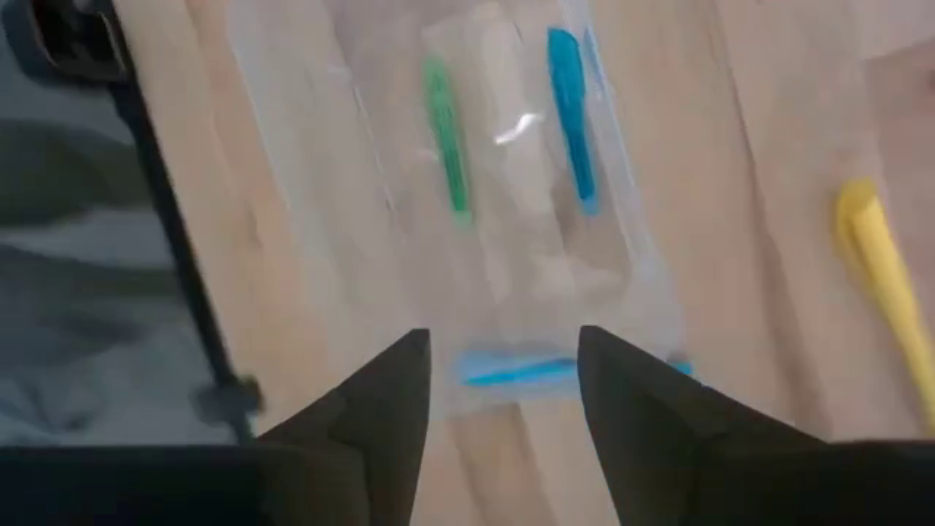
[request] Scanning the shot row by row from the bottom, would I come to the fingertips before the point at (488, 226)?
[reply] Yes.
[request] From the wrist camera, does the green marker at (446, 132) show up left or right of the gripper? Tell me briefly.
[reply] The green marker at (446, 132) lies to the gripper's left.
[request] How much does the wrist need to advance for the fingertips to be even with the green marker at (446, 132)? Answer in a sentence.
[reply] The remaining forward travel before the fingers are even with the green marker at (446, 132) is 16.7 centimetres.
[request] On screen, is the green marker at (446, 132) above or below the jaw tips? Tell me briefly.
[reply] The green marker at (446, 132) appears above the jaw tips in the picture.
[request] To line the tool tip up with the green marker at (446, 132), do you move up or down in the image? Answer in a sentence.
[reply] To line up on the green marker at (446, 132), the camera view shows the gripper should go up.
